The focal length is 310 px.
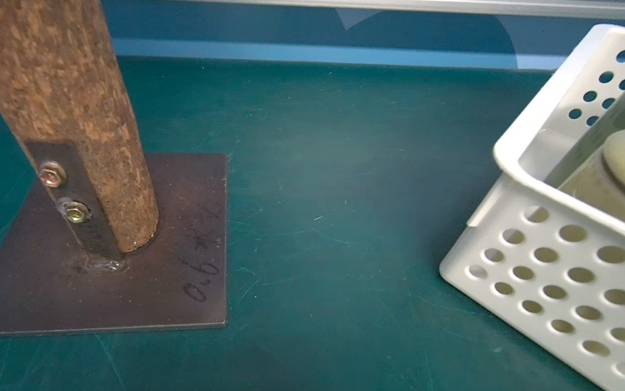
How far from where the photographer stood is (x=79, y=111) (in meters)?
0.112

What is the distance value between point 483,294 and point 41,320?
0.243 metres

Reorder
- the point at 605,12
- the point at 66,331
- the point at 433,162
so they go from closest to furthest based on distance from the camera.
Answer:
the point at 66,331 < the point at 433,162 < the point at 605,12

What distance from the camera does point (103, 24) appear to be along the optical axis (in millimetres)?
116

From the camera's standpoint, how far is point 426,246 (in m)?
0.221

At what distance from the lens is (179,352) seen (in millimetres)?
140

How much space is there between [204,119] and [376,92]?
0.185 metres

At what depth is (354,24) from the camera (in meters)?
0.393

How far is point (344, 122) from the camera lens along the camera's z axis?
1.015 feet

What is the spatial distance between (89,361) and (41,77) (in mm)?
120

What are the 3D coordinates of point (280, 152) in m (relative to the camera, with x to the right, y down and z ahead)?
(-0.029, -0.032, 0.264)

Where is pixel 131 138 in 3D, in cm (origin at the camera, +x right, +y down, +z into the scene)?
(-8.7, -2.5, 13.9)

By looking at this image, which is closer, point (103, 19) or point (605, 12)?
point (103, 19)

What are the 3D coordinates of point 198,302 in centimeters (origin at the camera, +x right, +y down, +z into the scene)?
(-6.4, 5.6, 15.6)

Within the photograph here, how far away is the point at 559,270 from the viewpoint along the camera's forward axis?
15.9 cm

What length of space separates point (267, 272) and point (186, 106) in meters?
0.187

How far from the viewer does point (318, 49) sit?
396 mm

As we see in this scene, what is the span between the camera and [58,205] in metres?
0.127

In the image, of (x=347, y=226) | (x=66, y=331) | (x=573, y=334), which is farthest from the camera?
(x=347, y=226)

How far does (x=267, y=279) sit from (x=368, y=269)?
0.065 m

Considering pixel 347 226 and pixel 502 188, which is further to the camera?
pixel 347 226

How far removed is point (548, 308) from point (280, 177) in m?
0.175

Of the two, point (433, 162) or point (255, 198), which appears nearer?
point (255, 198)
